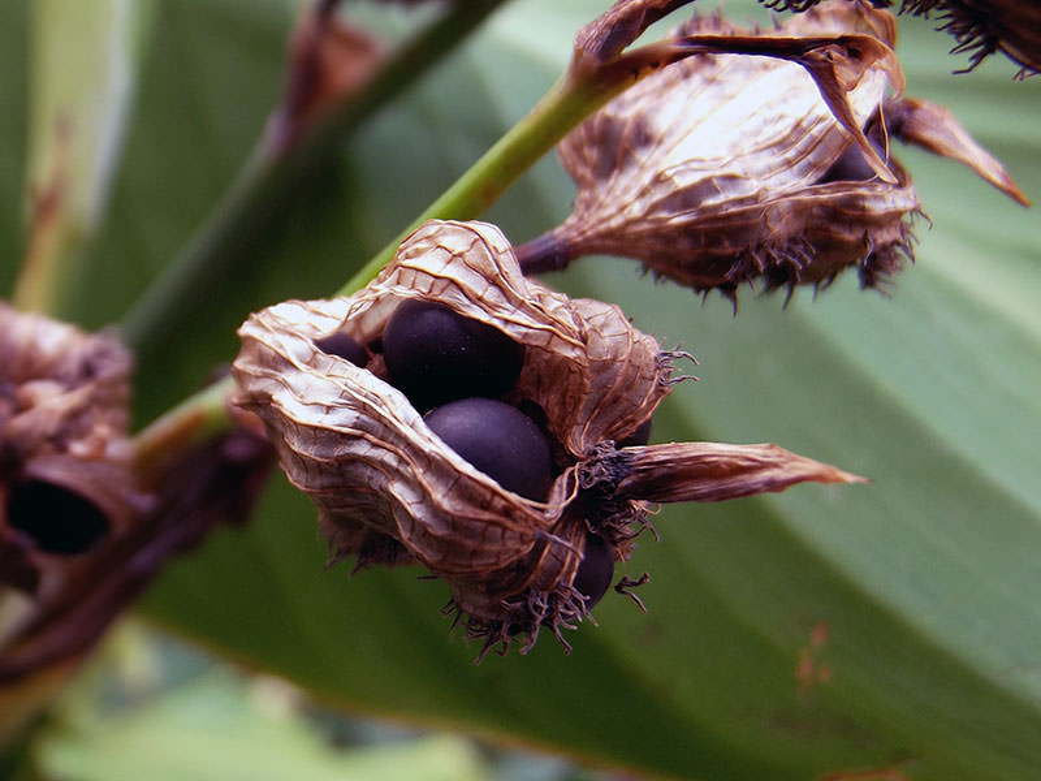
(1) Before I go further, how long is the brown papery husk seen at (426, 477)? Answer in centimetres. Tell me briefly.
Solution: around 2.8 centimeters
